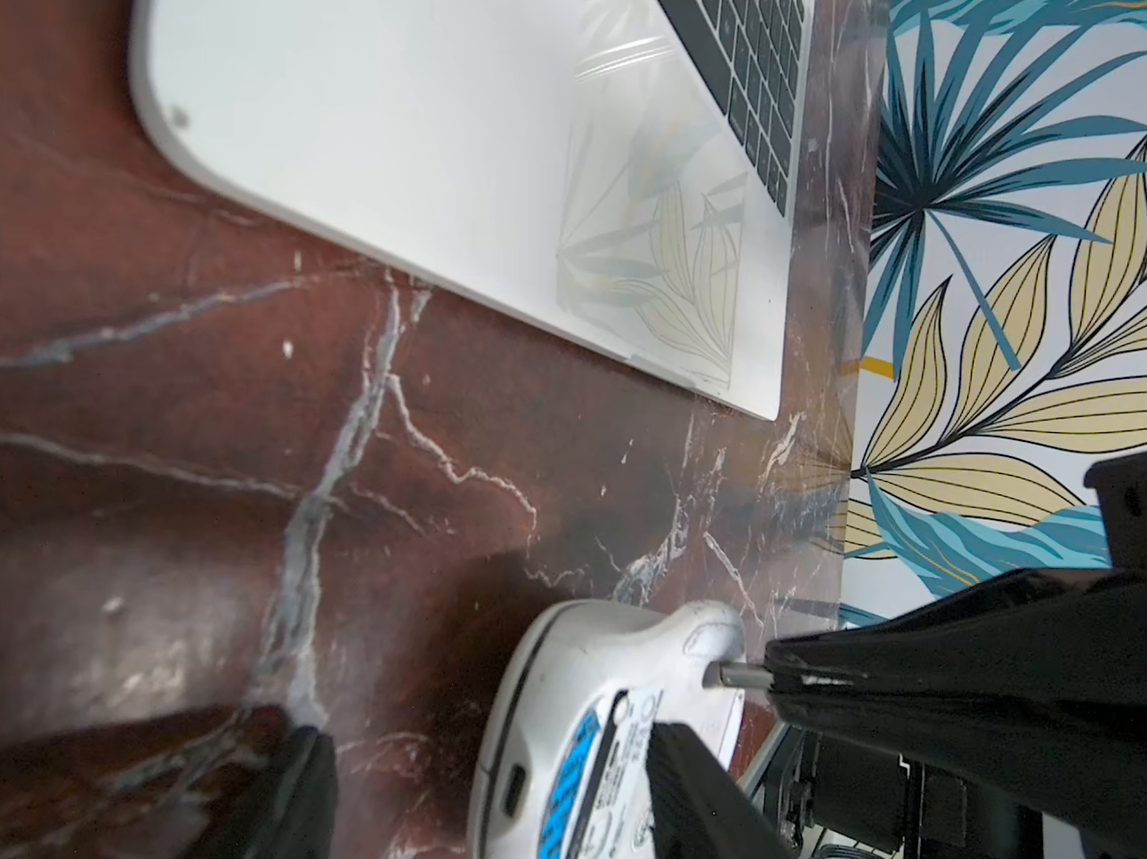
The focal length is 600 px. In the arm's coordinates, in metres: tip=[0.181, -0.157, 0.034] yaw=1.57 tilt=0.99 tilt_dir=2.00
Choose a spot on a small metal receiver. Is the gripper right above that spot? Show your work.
Small metal receiver: pixel (738, 674)
Going straight down, the gripper lands at: (379, 694)
Gap right in the image ≈ 0.083 m
Gap up in the image ≈ -0.020 m (as if seen from straight overhead; perspective puts the point's pixel above the landing spot)
Image right, in the arm's axes = (cos(yaw), sin(yaw)) = (cos(1.57), sin(1.57)) = (0.001, 1.000)
Image up, in the arm's axes = (-sin(yaw), cos(yaw)) = (-1.000, 0.001)
Move = gap right * image right + gap up * image up = 0.083 * (0.001, 1.000) + (-0.020) * (-1.000, 0.001) = (0.020, 0.083) m
New position = tip + move = (0.181, -0.157) + (0.020, 0.083) = (0.201, -0.074) m
Length of the move = sqrt(0.020^2 + 0.083^2) = 0.085 m
Lined up (within 0.02 m)? 0.085 >= 0.02, so no
